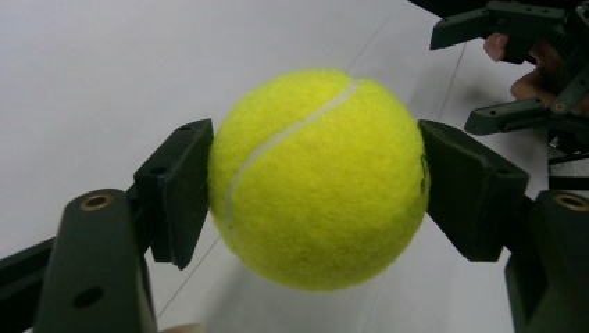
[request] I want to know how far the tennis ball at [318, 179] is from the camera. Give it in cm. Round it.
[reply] About 8 centimetres
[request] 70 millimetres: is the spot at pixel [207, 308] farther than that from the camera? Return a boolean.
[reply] True
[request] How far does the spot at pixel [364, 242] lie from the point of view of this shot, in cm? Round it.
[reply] About 8 centimetres
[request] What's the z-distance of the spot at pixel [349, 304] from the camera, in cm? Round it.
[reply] About 16 centimetres
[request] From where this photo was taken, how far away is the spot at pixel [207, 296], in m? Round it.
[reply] About 0.15 metres
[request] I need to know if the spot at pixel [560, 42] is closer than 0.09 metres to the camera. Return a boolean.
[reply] False
